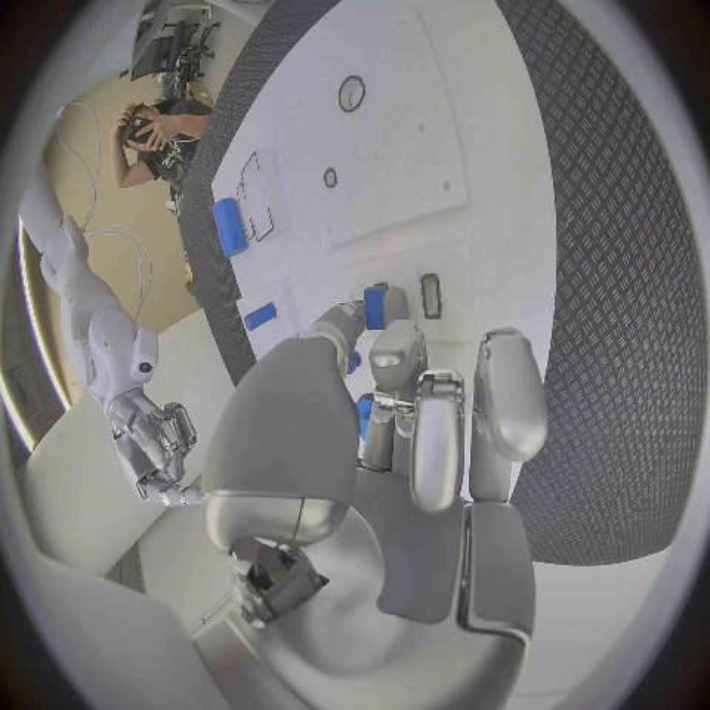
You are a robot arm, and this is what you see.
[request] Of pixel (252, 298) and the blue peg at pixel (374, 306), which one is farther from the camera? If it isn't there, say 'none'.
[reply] pixel (252, 298)
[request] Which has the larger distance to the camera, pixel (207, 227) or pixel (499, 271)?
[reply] pixel (207, 227)
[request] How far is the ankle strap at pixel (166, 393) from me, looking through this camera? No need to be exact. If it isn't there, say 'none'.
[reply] none
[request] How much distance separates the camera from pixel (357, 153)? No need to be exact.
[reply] about 106mm
